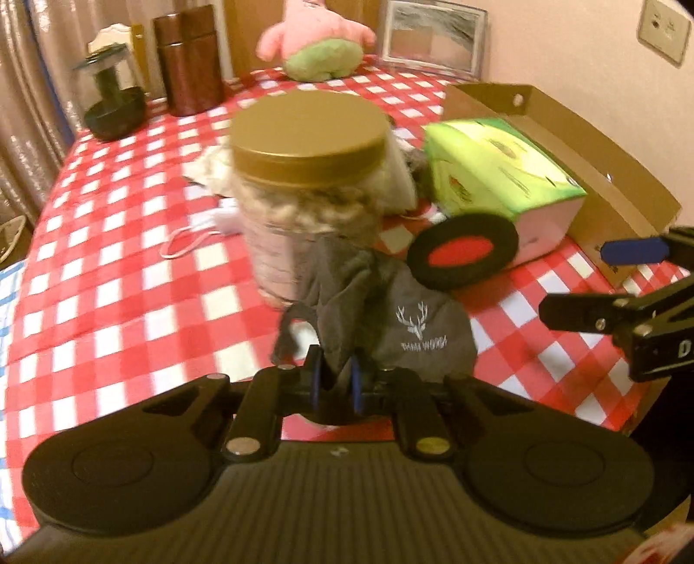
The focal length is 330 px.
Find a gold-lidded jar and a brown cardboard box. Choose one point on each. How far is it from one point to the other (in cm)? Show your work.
Gold-lidded jar: at (309, 175), depth ~ 14.3 cm
Brown cardboard box: at (521, 106), depth ~ 43.9 cm
Gap in the image plane ~ 40.9 cm
Depth gap = 43.9 - 14.3 = 29.6 cm
Straight-line distance = sqrt(gap in the image plane**2 + depth gap**2) = sqrt(40.9**2 + 29.6**2) = 50.5 cm
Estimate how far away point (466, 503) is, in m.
0.043
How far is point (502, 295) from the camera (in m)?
0.238
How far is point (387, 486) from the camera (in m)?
0.049
